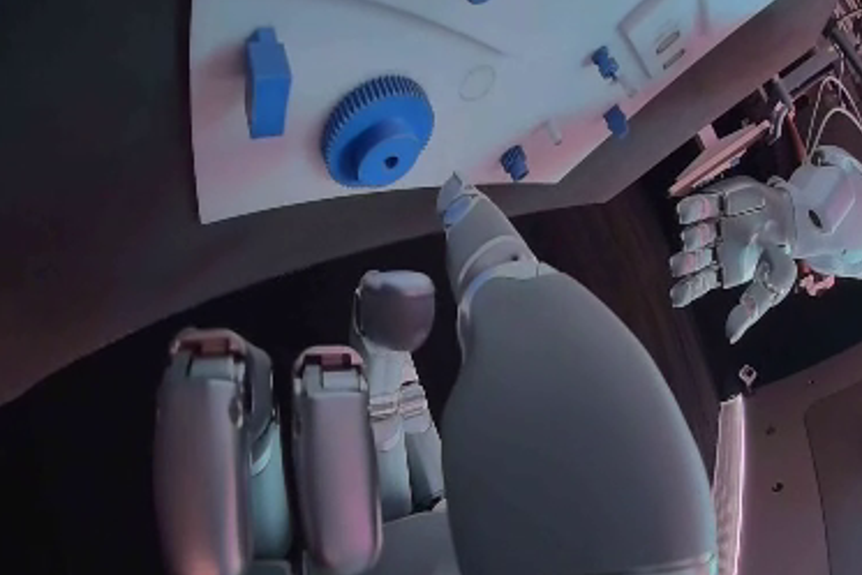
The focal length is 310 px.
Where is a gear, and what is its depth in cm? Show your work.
Pixel: (377, 130)
Endpoints: (332, 177), (422, 88)
Span in the image = √((422 - 332)² + (177 - 88)²) = 127 px
Actual span ≈ 5.7 cm
Distance = focal length × actual span / span in the image = 310 × 5.7 / 127 = 13.9 cm
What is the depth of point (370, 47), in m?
0.105
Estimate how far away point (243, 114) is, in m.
0.097
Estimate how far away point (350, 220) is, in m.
0.232
